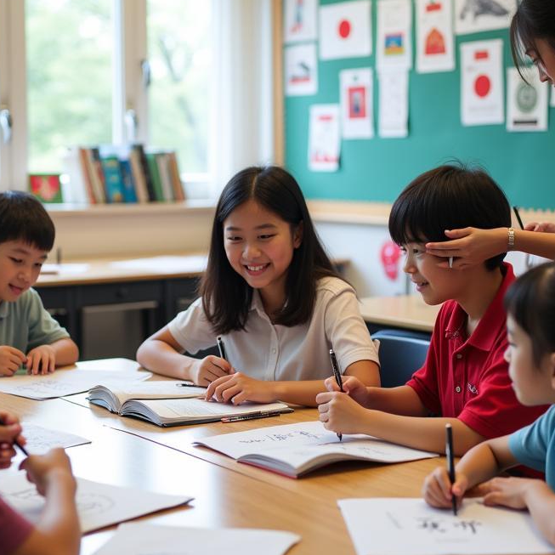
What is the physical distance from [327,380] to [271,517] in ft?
1.67

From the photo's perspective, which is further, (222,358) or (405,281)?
(405,281)

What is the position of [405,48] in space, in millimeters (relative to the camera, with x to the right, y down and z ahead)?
(567, -1012, 4705)

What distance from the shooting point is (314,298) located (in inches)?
96.8

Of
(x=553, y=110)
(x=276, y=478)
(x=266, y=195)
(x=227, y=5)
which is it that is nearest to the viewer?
(x=276, y=478)

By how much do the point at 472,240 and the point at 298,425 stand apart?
0.47 meters

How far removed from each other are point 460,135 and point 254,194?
230 centimetres

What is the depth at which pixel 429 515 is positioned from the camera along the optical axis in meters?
1.45

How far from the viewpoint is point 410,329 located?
11.0 ft

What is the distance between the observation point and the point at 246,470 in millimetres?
1687

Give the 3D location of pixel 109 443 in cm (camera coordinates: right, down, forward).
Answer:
(-30, 30, 189)

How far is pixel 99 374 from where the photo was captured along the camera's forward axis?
8.43ft

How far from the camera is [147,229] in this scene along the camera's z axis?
526cm

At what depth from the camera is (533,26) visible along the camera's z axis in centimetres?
224

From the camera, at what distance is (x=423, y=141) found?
467 centimetres

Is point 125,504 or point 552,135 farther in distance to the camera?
point 552,135

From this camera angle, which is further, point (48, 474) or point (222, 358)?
point (222, 358)

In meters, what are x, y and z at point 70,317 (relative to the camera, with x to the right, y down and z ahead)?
(-0.80, 0.15, 4.07)

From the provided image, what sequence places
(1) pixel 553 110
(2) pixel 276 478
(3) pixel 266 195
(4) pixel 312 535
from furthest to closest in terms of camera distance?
(1) pixel 553 110 > (3) pixel 266 195 > (2) pixel 276 478 > (4) pixel 312 535

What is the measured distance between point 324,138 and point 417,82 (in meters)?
0.68

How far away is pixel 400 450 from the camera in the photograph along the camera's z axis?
5.86 ft

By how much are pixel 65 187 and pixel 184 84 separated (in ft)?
2.90

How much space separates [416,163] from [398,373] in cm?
237
